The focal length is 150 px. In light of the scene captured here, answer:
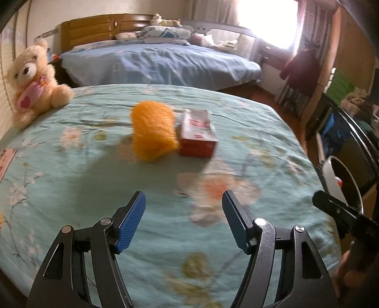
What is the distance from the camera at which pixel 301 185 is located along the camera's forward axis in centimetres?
19.1

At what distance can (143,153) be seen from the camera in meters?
0.166

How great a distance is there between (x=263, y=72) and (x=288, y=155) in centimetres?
257.7

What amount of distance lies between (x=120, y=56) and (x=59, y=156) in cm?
45.6

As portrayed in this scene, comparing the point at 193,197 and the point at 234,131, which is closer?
the point at 193,197

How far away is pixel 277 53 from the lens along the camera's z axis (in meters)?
1.603

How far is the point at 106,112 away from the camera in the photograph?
255 millimetres

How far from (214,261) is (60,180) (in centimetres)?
20.5

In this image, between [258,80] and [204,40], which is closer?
[258,80]

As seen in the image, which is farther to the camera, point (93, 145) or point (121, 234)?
point (93, 145)

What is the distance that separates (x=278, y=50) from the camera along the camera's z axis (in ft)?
5.118

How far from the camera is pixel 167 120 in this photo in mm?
182

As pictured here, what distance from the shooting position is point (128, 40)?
1589mm

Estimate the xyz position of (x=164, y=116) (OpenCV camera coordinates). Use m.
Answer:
(-0.023, -0.051, 0.183)

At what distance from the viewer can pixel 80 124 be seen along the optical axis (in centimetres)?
22.0

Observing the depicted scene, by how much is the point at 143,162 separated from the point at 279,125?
34.7 centimetres

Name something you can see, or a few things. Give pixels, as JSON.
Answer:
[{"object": "orange foam mesh sleeve", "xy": [153, 131]}, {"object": "cream teddy", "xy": [33, 80]}]

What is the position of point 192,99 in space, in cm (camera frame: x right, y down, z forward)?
(2.3, -13.2, 32.8)
